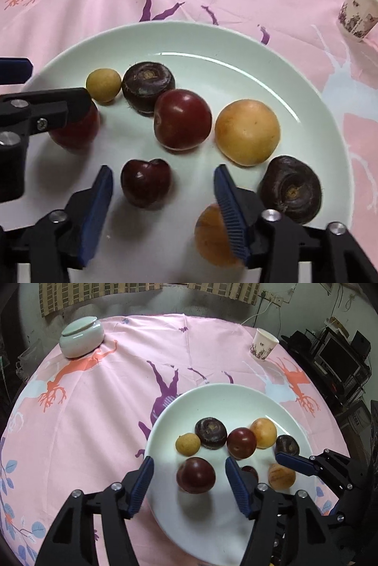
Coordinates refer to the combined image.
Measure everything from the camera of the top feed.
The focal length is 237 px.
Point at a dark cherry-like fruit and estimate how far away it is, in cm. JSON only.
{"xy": [146, 183], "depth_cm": 13.1}
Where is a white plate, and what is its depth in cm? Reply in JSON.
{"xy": [245, 52], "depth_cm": 19.2}
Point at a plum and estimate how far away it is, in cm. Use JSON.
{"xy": [79, 129], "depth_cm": 14.1}
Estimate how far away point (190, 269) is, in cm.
12.3
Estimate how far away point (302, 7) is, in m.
0.288
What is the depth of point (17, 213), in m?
0.127
